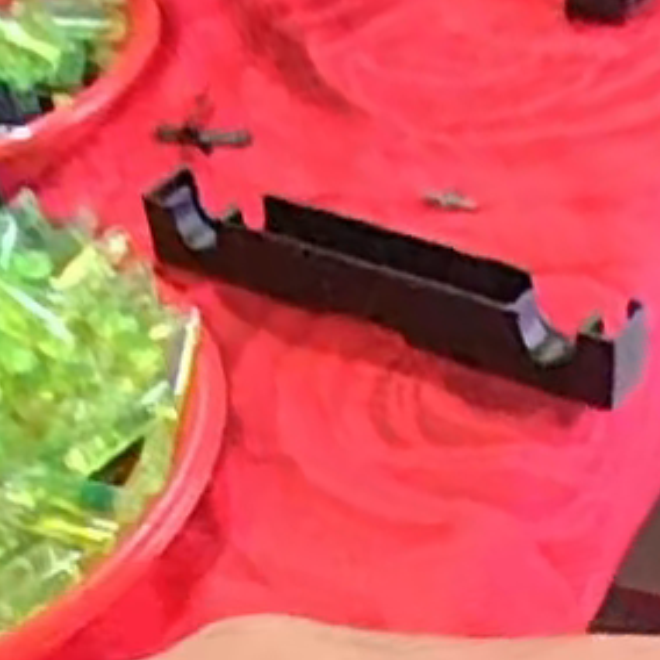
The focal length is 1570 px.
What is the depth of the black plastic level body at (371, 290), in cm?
53.2
